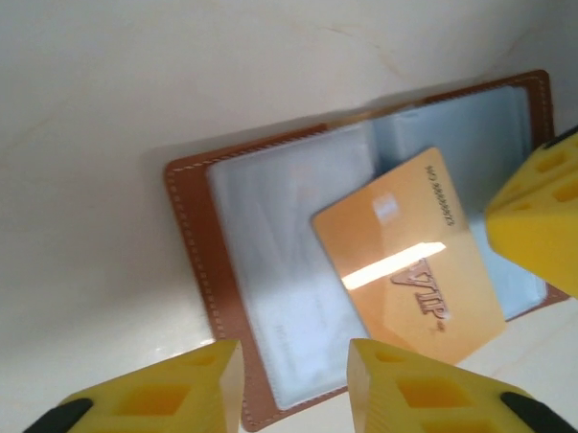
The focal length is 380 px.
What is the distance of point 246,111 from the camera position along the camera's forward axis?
0.130 metres

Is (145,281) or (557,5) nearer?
(145,281)

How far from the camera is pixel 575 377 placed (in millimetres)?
198

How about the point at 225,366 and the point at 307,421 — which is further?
the point at 307,421

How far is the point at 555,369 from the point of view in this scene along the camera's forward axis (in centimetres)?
19.2

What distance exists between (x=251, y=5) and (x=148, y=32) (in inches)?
1.39

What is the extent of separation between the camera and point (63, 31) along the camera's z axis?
0.367ft

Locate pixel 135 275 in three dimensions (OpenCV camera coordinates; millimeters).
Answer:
(-52, 20, 128)

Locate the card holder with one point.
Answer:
(197, 257)

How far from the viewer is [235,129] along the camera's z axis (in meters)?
0.130

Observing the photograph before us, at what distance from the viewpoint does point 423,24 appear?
144 millimetres

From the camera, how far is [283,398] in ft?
0.484

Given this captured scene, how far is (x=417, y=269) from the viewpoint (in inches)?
5.61

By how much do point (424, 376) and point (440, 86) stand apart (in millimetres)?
120

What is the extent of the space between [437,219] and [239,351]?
0.301 feet

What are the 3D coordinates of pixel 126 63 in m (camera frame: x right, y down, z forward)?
(-0.051, -0.048, 0.118)

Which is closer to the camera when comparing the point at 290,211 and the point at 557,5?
the point at 290,211

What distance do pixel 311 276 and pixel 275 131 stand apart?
2.14 inches
